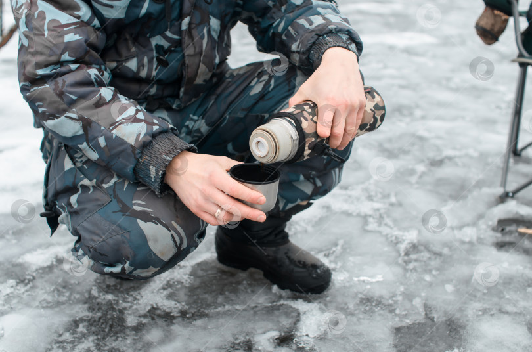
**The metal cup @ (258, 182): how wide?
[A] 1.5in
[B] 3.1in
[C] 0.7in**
B

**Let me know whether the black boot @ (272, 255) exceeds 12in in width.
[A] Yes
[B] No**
B

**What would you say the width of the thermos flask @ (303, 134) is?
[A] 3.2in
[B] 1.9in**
A

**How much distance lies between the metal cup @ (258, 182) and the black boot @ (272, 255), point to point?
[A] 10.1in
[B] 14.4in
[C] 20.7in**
B

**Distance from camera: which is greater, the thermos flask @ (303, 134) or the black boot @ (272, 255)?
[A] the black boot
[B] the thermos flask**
A

